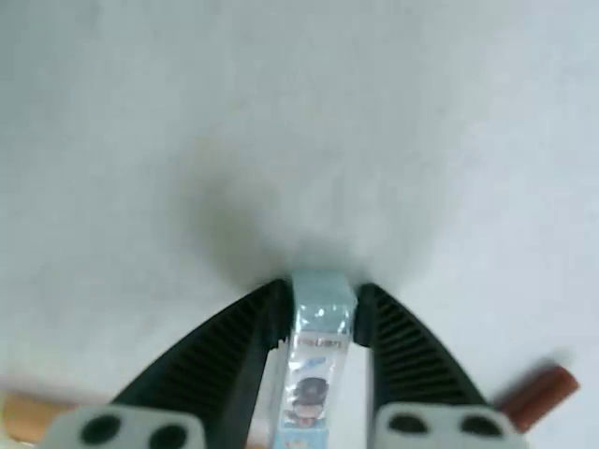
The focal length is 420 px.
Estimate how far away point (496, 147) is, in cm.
11.4
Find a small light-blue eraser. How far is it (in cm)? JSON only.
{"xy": [317, 338], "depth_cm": 11.2}
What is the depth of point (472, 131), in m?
0.112
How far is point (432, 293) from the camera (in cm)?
13.4
